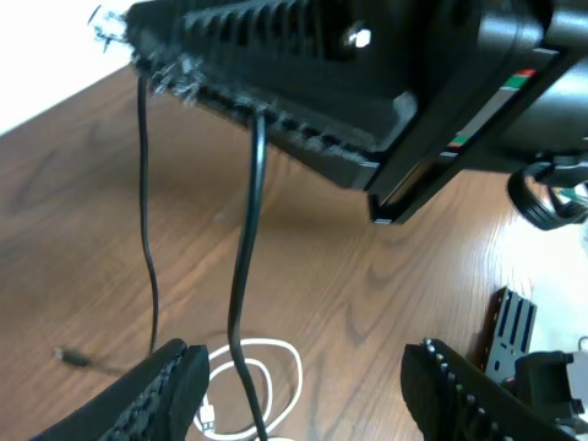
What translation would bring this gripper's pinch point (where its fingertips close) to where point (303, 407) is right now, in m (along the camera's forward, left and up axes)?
(0.382, -0.009, -0.191)

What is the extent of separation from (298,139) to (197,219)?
48.2 cm

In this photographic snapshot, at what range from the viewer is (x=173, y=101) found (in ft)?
2.224

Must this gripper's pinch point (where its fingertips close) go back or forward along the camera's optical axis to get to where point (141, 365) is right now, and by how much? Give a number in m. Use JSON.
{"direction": "back", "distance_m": 0.017}

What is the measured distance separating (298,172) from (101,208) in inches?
11.93

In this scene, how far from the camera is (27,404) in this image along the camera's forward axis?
1.347ft

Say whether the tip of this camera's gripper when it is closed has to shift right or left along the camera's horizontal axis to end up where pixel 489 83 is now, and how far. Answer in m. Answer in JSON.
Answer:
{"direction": "right", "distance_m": 0.041}

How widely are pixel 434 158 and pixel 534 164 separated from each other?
0.132 feet

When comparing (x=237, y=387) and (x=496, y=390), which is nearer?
(x=496, y=390)

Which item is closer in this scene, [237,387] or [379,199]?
[379,199]

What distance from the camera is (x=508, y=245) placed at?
2.335 ft

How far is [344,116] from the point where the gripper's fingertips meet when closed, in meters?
0.061

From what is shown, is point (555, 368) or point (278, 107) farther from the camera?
point (555, 368)

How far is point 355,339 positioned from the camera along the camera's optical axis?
1.771ft

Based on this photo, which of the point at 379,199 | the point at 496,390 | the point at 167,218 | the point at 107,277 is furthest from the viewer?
the point at 167,218

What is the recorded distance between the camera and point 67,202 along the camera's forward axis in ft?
1.757

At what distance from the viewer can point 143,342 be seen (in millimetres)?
470

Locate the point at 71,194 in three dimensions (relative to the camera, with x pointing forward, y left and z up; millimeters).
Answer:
(543, 300, 36)

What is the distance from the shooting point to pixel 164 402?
0.258 feet

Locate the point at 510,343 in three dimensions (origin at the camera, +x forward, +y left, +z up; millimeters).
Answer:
(575, -320, -182)

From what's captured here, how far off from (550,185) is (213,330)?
1.439ft

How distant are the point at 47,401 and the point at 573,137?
500 millimetres

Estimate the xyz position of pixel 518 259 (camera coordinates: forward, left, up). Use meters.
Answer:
(0.702, -0.406, -0.070)

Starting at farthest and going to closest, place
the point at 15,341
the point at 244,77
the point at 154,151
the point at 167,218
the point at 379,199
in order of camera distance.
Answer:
the point at 154,151, the point at 167,218, the point at 15,341, the point at 379,199, the point at 244,77

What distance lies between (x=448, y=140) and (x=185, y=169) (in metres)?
0.552

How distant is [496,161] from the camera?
0.122 meters

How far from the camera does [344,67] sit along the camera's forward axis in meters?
0.101
